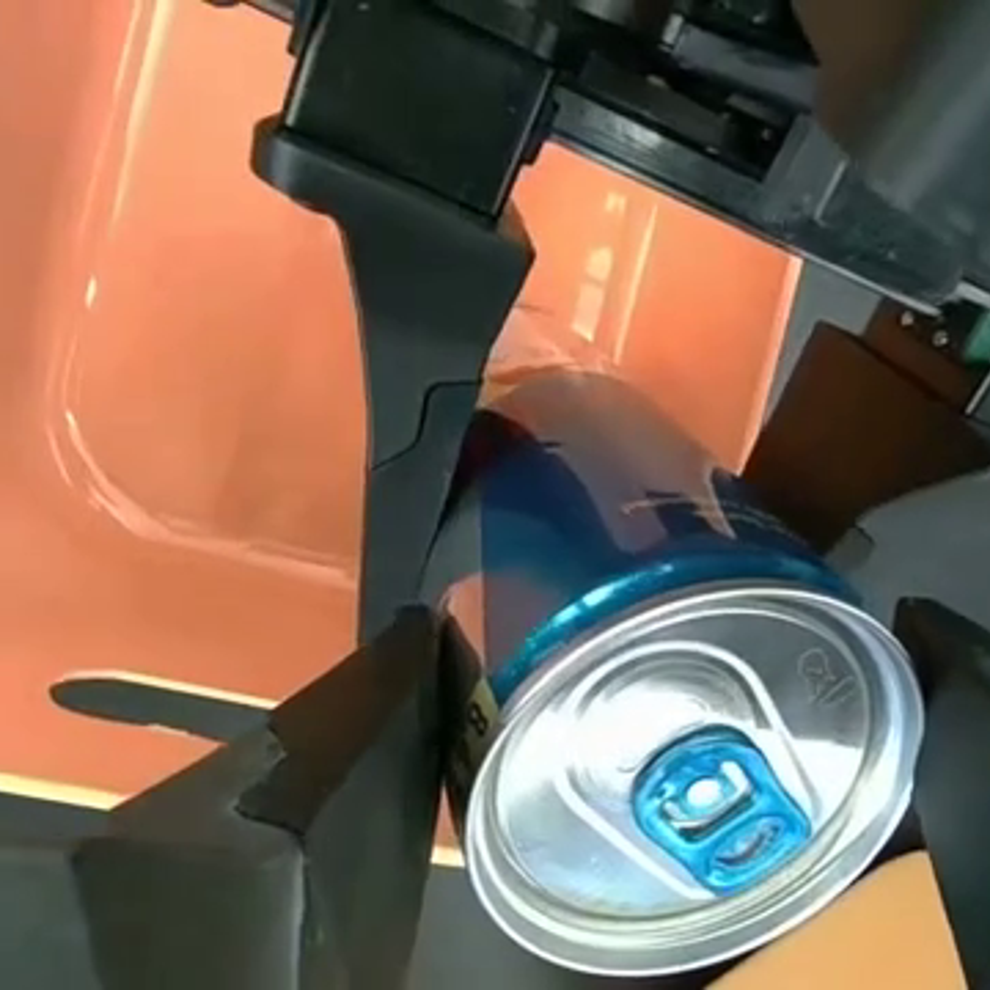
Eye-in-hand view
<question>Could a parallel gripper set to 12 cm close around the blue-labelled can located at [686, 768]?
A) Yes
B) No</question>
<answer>A</answer>
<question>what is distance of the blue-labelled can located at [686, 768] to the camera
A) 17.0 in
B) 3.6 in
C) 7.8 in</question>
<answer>B</answer>
